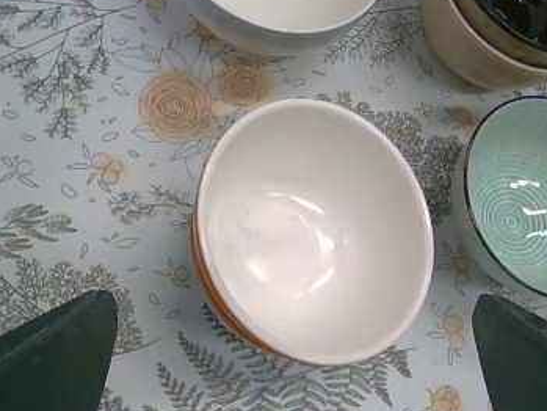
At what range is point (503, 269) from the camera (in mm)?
297

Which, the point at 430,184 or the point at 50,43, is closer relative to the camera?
the point at 50,43

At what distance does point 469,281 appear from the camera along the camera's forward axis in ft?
1.164

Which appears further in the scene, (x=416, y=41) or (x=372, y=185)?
(x=416, y=41)

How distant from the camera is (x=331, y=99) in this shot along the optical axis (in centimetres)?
36.6

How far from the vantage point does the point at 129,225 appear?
1.038 ft

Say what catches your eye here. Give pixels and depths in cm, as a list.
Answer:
- orange-sided bowl (312, 228): 31.4 cm

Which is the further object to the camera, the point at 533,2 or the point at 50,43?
the point at 533,2

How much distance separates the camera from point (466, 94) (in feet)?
1.282

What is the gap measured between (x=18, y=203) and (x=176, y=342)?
0.104 metres

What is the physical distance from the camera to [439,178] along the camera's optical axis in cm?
36.9

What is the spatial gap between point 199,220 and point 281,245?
0.257ft

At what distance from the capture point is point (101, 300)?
14.4 centimetres

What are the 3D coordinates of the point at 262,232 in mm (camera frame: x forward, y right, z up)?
(308, -5, -14)

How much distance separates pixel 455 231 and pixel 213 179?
172mm

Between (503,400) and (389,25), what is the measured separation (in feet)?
1.008

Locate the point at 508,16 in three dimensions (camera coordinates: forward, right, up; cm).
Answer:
(37.6, 14.5, 11.6)

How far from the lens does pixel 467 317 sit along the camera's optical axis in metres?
0.348
